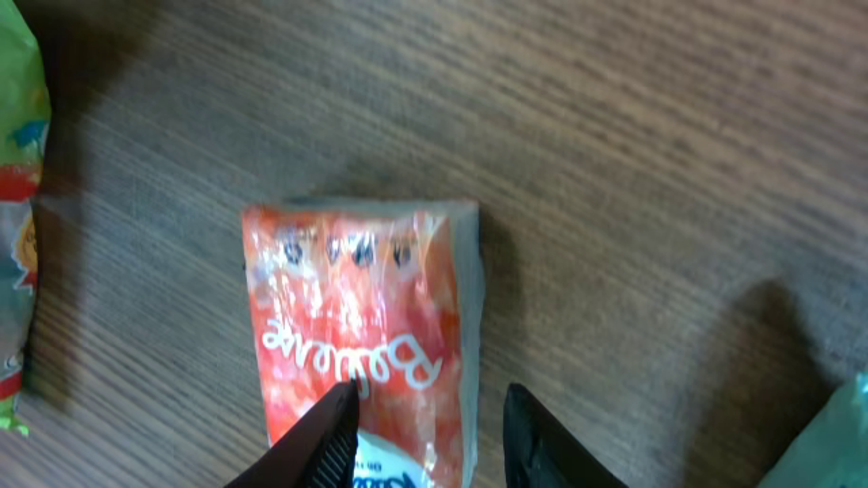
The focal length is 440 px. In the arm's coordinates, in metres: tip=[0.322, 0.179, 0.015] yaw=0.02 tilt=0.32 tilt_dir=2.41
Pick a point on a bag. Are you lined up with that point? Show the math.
Bag: at (366, 282)
Where the gripper would land: (428, 404)
Error right in the picture ~ -0.011 m
Error up in the picture ~ 0.027 m
Picture right, in the arm's axes = (cos(yaw), sin(yaw)) = (cos(0.02), sin(0.02)) = (1.000, 0.020)
Picture up, in the arm's axes = (-sin(yaw), cos(yaw)) = (-0.020, 1.000)
Move = error right * picture right + error up * picture up = -0.011 * (1.000, 0.020) + 0.027 * (-0.020, 1.000) = (-0.012, 0.027) m
Goal = tip + move = (0.322, 0.179) + (-0.012, 0.027) = (0.310, 0.206) m
Distance to move = sqrt((-0.012)**2 + 0.027**2) = 0.030 m
Lined up (within 0.02 m)? 0.030 >= 0.02, so no
